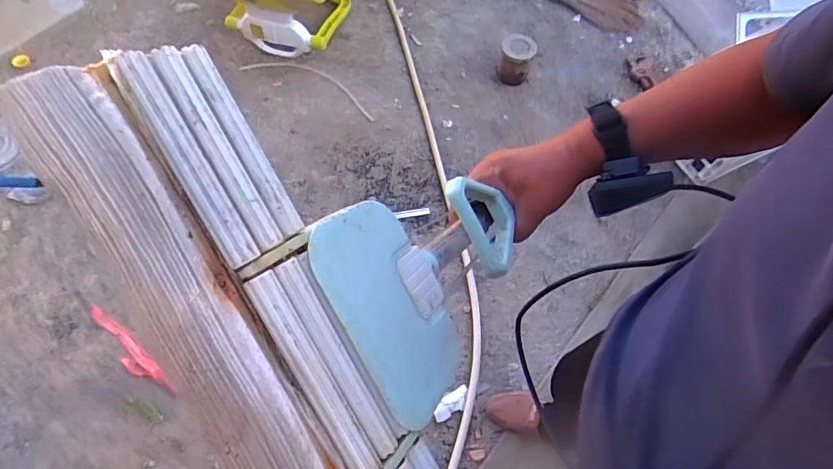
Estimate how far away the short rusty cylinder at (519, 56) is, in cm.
173.4
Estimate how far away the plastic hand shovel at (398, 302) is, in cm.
37.8
